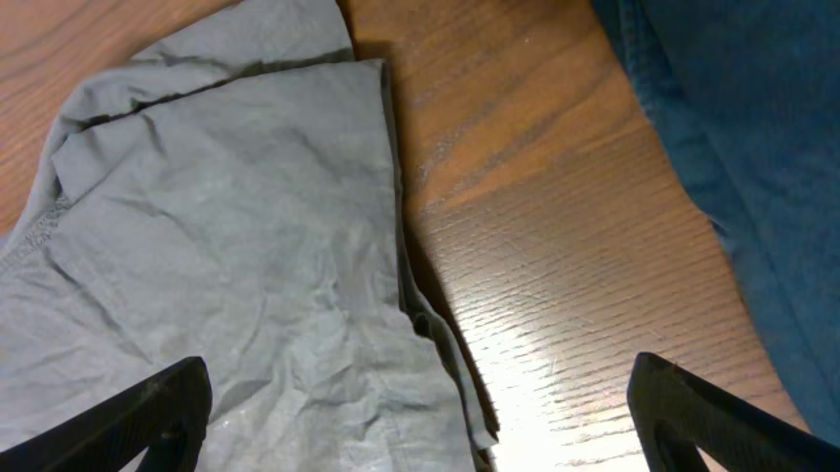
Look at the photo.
**Fingertip proximity: the blue garment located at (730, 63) or the grey cloth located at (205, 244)?**
the blue garment

